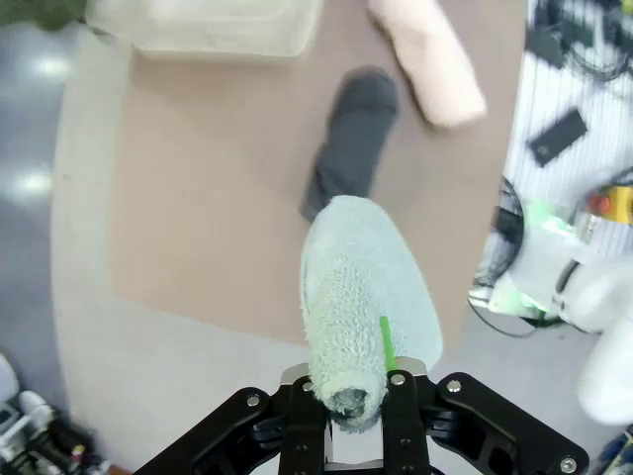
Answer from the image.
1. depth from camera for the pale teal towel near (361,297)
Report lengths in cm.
About 13.9 cm.
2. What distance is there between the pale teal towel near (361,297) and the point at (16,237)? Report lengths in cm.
About 228.8 cm.
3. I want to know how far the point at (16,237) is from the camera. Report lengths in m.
About 1.590 m.
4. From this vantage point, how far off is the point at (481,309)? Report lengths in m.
About 0.645 m.
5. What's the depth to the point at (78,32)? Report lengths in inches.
About 52.2 in.
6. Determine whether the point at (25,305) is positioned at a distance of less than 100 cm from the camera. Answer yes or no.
No.
